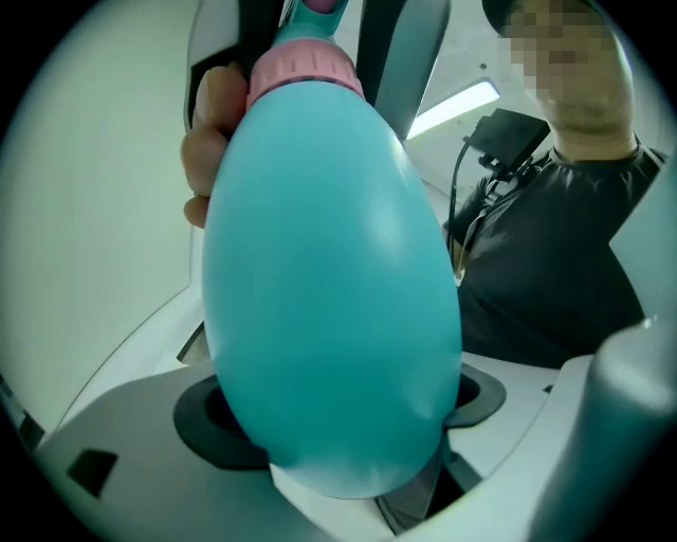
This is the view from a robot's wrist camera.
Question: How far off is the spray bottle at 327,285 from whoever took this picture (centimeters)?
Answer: 7.8

